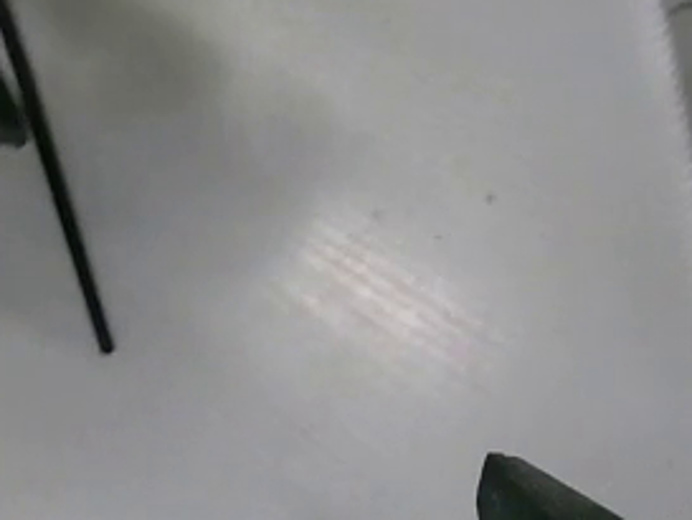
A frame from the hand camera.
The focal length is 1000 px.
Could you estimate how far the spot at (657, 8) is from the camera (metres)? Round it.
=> 0.37 metres
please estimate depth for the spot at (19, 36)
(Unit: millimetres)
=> 409 millimetres
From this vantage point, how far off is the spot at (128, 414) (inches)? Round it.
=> 15 inches
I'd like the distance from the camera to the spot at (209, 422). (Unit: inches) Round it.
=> 15 inches
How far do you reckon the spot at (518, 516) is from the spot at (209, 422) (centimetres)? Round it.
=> 25 centimetres
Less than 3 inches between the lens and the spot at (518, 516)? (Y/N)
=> N
